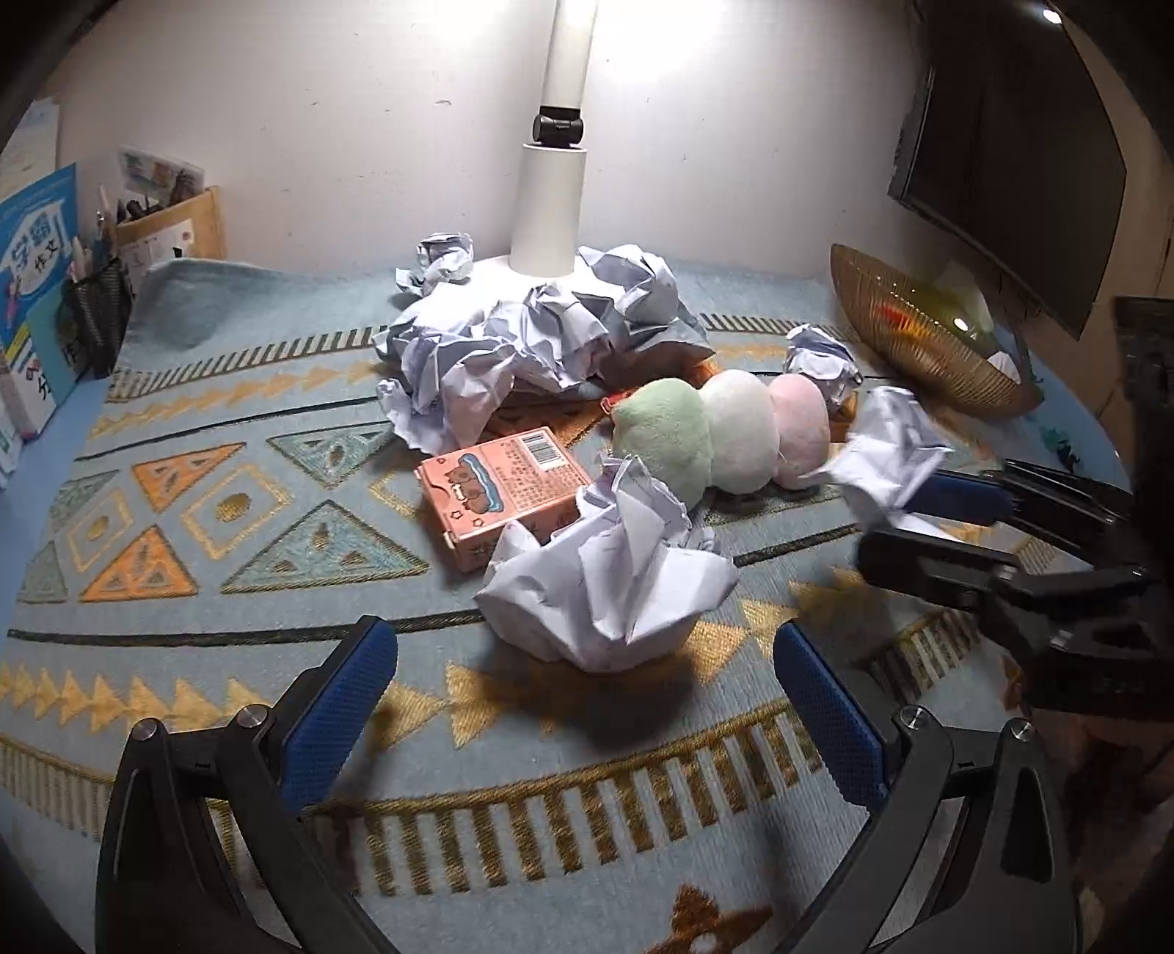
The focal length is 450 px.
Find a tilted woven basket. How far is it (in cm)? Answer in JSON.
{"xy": [916, 344], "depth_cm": 27.1}
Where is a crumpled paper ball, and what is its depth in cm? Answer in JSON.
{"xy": [608, 579], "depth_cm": 10.1}
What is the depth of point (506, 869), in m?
0.089
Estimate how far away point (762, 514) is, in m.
0.189
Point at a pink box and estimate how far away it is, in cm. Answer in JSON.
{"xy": [499, 492], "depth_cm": 15.5}
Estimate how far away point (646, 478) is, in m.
0.111
